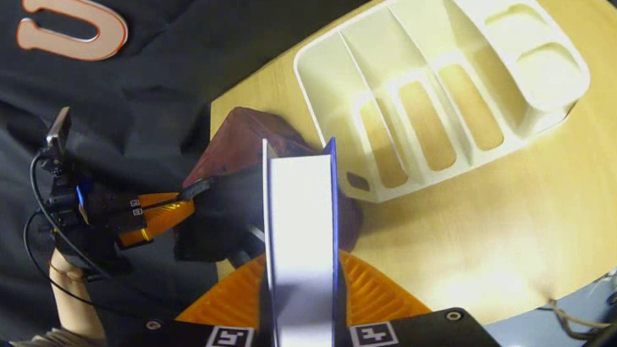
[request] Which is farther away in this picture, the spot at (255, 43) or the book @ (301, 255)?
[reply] the spot at (255, 43)
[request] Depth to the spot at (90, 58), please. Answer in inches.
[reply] 16.2 in
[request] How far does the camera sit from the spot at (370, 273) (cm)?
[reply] 11.8 cm
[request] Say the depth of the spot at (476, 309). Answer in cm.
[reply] 32.4 cm
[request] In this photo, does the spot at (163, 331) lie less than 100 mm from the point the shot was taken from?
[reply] yes
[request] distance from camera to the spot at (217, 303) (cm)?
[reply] 9.5 cm
